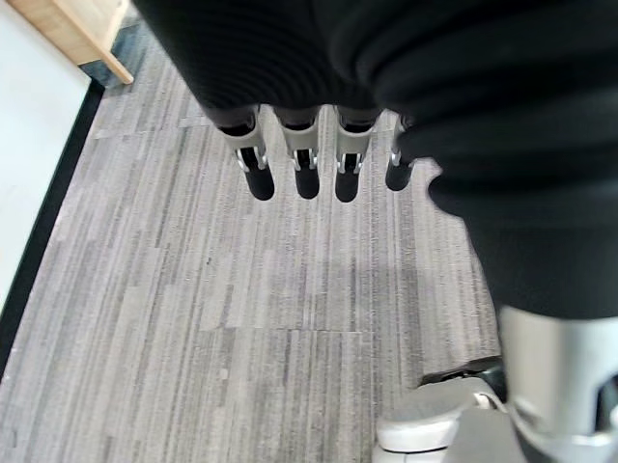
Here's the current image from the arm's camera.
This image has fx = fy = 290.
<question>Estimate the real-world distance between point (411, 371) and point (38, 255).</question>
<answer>86.8 centimeters</answer>
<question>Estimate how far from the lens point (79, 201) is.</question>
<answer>73.3 centimeters</answer>
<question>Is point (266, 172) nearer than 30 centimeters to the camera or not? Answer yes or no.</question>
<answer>Yes</answer>
